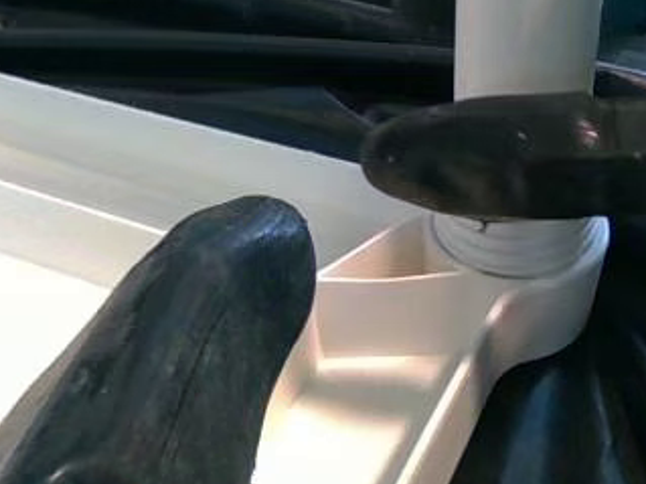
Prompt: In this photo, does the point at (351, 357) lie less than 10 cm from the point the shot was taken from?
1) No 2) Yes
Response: 1)

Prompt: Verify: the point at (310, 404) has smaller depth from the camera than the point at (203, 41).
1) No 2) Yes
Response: 2)

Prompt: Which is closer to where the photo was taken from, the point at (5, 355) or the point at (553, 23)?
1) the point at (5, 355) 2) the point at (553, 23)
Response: 2)

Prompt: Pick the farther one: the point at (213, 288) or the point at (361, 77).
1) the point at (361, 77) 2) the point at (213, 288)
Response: 1)

